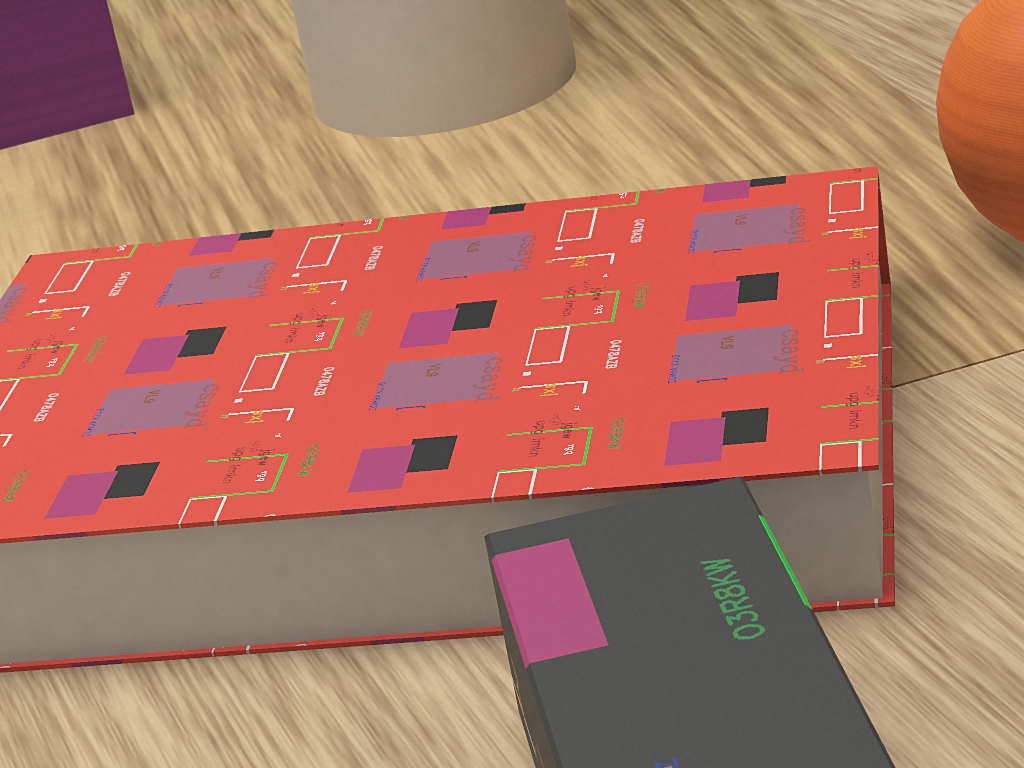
Operator: Looking at this photo, what's the depth of the book seen at (430, 411)?
(A) 1043 millimetres
(B) 495 millimetres
Robot: B
Operator: How far away from the viewer does the point at (734, 297) sit?
(A) 518 millimetres
(B) 1331 millimetres
(C) 830 millimetres
Robot: A
Operator: What's the z-distance of the point at (126, 437) from the camera?
(A) 507 millimetres
(B) 243 millimetres
(C) 56 millimetres
(D) 117 millimetres
Robot: A
Operator: Estimate how far from the lens the point at (508, 191) is.
(A) 664 millimetres
(B) 1371 millimetres
(C) 321 millimetres
(D) 2832 millimetres
Robot: A
